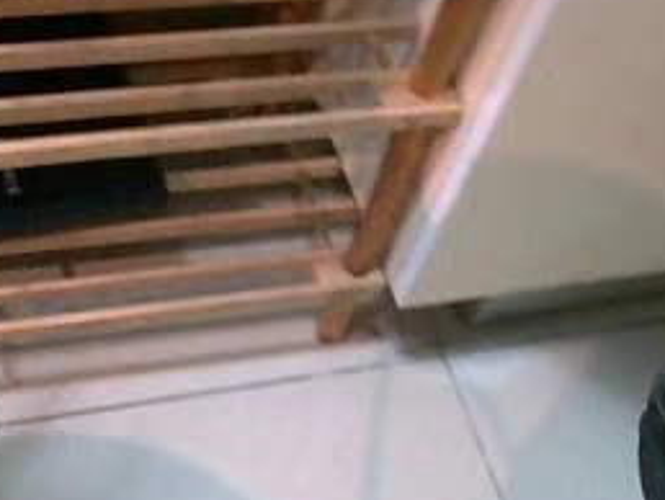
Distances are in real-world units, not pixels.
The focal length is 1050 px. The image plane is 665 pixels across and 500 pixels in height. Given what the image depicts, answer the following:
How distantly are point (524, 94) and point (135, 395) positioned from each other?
360 millimetres

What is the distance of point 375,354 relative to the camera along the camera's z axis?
85.0 cm

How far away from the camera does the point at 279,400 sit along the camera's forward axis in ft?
2.631

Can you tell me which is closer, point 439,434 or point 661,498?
point 661,498

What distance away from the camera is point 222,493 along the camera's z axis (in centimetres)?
74.3

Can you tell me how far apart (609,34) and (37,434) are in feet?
1.515

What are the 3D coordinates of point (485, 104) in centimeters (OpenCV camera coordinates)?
(8.7, -8.3, 61.8)

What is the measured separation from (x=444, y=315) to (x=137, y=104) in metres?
0.367

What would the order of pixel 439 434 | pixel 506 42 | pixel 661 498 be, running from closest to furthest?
pixel 661 498
pixel 506 42
pixel 439 434

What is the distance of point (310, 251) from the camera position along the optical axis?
869mm

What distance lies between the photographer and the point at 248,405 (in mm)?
791

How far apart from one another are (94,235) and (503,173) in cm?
31.5

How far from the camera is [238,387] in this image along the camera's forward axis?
797mm

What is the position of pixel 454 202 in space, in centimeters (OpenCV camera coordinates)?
(7.9, -3.1, 69.8)

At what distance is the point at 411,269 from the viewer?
2.515 ft

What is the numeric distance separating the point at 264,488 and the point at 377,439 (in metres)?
0.103

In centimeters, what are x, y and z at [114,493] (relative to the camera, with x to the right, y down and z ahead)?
(-15.5, 17.3, 71.8)

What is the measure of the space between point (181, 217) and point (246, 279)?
7.9 cm

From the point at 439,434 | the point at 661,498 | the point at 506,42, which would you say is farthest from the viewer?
the point at 439,434

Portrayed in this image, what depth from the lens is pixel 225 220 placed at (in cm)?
82.6

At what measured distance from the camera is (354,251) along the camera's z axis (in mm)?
790

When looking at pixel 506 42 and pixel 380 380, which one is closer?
pixel 506 42
